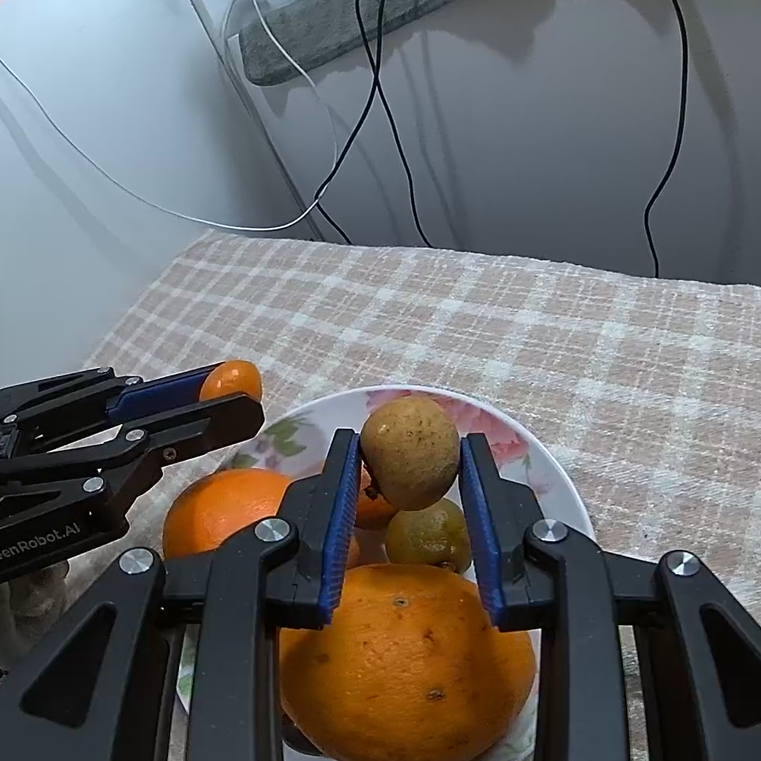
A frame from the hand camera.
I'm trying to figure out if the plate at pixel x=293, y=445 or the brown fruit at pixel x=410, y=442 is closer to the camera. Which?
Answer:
brown fruit
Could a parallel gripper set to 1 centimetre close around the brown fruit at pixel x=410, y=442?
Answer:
No
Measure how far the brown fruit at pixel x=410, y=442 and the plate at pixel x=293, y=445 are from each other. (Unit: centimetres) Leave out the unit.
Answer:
11
